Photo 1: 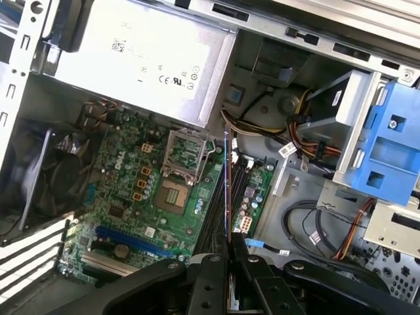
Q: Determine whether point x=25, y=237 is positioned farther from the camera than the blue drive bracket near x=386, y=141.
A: Yes.
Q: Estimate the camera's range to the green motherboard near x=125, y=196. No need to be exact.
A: ~14 in.
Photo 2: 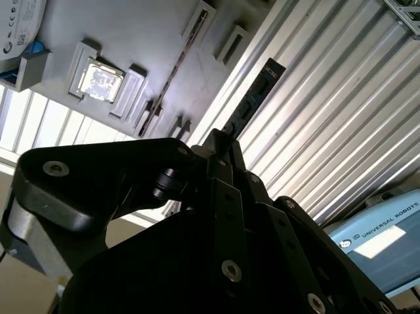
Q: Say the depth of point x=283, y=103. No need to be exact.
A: ~11 in.
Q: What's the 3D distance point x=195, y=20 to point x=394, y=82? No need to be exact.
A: ~9 in.
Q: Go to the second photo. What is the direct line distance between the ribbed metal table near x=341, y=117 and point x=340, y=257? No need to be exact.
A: ~10 in.
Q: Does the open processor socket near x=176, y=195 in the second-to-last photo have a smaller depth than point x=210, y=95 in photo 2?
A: No.
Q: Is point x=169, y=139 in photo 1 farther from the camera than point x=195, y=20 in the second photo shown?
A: Yes.
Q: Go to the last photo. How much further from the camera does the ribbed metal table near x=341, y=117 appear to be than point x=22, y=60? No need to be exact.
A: ~3 in.
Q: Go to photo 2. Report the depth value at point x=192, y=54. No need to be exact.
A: ~10 in.
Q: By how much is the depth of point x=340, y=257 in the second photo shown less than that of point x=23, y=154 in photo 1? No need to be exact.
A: 5 in.
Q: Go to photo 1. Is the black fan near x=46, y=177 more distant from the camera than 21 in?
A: No.
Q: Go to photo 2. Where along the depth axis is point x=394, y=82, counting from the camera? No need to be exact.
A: ~11 in.
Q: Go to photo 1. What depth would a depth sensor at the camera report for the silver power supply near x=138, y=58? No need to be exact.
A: ~8 in.
